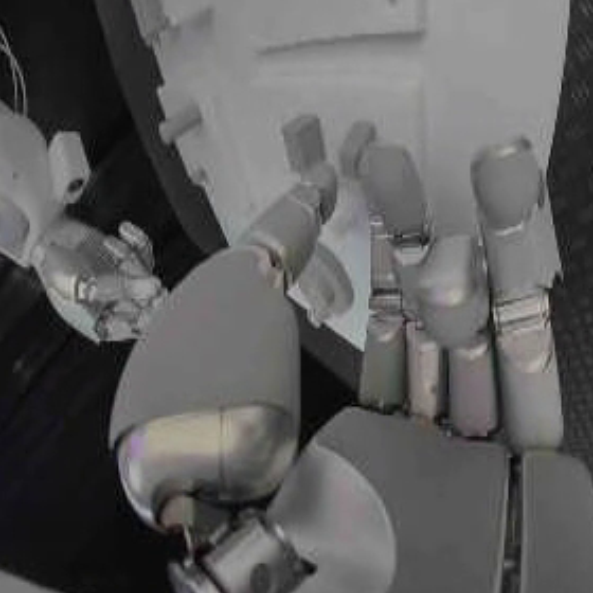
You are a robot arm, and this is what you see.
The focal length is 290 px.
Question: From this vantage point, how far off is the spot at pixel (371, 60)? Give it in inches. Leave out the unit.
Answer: 3.9

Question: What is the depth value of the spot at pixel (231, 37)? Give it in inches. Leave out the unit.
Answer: 6.1

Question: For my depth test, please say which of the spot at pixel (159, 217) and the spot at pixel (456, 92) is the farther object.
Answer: spot at pixel (159, 217)

